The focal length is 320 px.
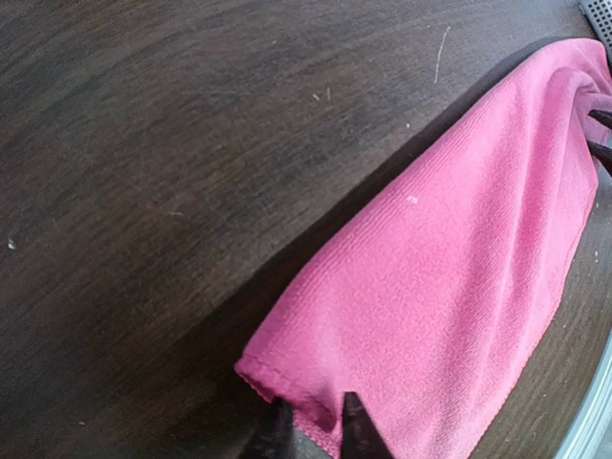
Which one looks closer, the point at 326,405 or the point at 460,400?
the point at 326,405

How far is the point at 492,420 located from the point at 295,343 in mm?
147

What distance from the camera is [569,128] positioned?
0.662 feet

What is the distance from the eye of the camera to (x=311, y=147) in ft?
0.374

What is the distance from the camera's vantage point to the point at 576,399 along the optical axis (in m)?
0.210

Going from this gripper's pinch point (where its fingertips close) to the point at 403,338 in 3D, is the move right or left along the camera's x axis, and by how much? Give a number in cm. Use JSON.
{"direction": "right", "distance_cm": 3.3}

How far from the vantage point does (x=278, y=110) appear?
0.360ft

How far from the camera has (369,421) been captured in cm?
7.2

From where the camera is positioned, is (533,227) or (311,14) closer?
(311,14)

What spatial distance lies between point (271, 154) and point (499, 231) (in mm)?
113

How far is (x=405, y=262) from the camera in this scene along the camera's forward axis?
0.119m

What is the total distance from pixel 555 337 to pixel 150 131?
0.271 metres

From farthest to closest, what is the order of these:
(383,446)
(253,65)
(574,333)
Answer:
(574,333)
(253,65)
(383,446)

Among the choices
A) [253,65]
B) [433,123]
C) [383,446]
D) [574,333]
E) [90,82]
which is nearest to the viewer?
[383,446]

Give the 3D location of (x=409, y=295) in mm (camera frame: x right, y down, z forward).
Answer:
(37, 22, 120)

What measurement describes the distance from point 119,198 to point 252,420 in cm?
8.6

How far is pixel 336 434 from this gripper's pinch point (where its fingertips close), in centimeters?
2.1

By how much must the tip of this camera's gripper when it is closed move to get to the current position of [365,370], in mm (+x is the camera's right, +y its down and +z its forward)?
(18, -5, 18)

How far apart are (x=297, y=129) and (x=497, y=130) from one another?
11.1cm

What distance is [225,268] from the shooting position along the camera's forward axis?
0.327 ft

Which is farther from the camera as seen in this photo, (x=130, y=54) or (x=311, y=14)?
(x=311, y=14)

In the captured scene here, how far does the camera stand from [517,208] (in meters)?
0.148

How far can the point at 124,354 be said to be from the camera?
0.277ft

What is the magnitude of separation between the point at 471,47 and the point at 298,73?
5.14 inches

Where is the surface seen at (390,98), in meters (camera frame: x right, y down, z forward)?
(0.034, -0.062, 0.131)

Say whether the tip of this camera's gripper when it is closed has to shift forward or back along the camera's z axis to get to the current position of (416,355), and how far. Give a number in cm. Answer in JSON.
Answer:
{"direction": "forward", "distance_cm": 2.7}

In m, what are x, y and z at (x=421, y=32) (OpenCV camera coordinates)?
(0.058, -0.113, 0.144)
